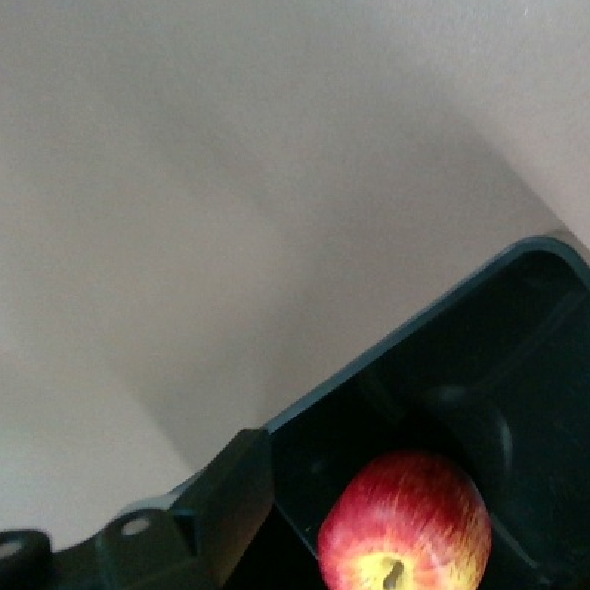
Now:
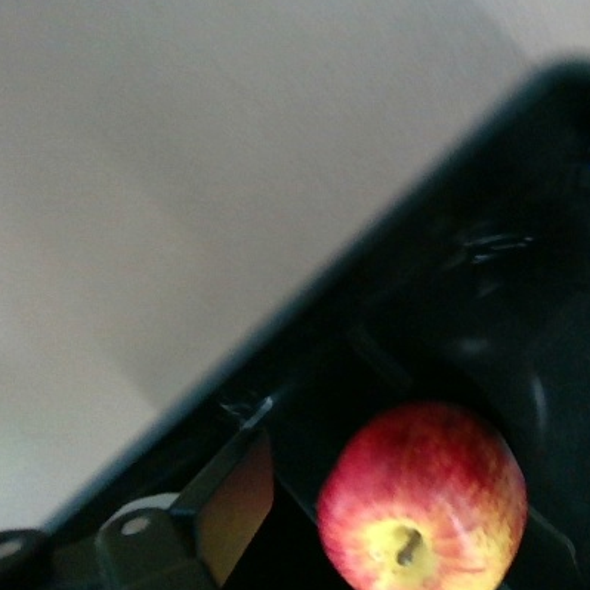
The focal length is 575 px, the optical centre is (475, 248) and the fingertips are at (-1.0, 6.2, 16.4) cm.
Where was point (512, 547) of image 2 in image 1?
[477, 578]
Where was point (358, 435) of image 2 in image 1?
[356, 480]
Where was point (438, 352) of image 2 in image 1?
[423, 400]
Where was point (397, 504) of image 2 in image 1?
[386, 540]
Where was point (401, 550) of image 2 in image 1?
[387, 578]
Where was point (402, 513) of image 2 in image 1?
[390, 548]
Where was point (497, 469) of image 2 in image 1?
[468, 513]
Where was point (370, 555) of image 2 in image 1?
[360, 580]
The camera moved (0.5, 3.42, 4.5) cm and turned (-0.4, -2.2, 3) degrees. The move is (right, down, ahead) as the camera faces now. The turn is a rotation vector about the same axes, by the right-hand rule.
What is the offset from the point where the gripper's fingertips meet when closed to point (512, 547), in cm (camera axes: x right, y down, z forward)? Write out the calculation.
Match in image 1: (477, 578)
Lens distortion: small
Corrected for the turn = (477, 578) rotated by (0.4, 2.2, -3) degrees = (516, 572)
Parallax in y = 572 - 547 = 25 px
Pixels from centre = 572 - 248 = 324 px
Depth = (focal length × move down - pixels from centre × move ahead) / parallax = (575 × 3.42 - 324 × 4.5) / 25 = (1966.5 - 1458) / 25 = 508.5 / 25 = 20.3 cm
Right of the camera = (x - centre x) × depth / focal length = (512 - 475) × 20.3 / 575 = 1.3 cm
Down from the camera = (y - centre y) × depth / focal length = (547 - 248) × 20.3 / 575 = 10.6 cm
From the fingertips = (right, down, depth) - fingertips = (1.3, 10.6, 20.3) - (-1.0, 6.2, 16.4) = (2.3, 4.4, 3.9) cm
Would closing now pinch that exact spot? no
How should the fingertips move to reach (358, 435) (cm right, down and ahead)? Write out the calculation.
Match in image 1: (356, 480)
Lens distortion: small
Corrected for the turn = (356, 480) rotated by (0.4, 2.2, -3) degrees = (391, 479)
Parallax in y = 479 - 435 = 44 px
Pixels from centre = 479 - 248 = 231 px
Depth = (focal length × move down - pixels from centre × move ahead) / parallax = (575 × 3.42 - 231 × 4.5) / 44 = (1966.5 - 1039.5) / 44 = 927 / 44 = 21.1 cm
Right of the camera = (x - centre x) × depth / focal length = (358 - 475) × 21.1 / 575 = -4.3 cm
Down from the camera = (y - centre y) × depth / focal length = (435 - 248) × 21.1 / 575 = 6.9 cm
From the fingertips = (right, down, depth) - fingertips = (-4.3, 6.9, 21.1) - (-1.0, 6.2, 16.4) = (-3.3, 0.7, 4.7) cm
Would closing now pinch that exact spot? no
